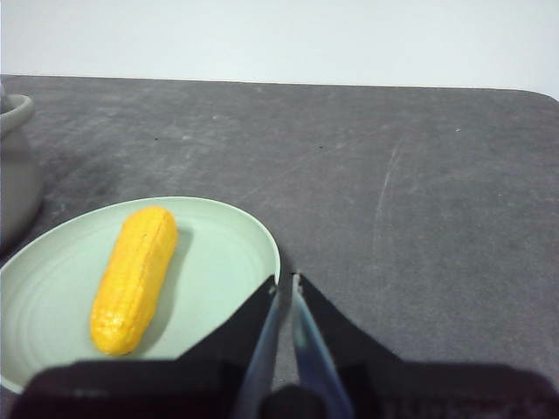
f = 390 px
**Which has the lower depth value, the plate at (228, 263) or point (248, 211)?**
The plate at (228, 263).

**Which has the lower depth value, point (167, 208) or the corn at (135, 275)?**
The corn at (135, 275).

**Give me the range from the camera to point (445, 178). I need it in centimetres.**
44.2 centimetres.

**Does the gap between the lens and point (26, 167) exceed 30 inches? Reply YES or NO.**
NO.

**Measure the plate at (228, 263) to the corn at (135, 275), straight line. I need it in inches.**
3.1 inches.

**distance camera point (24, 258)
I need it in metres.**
0.300 metres.

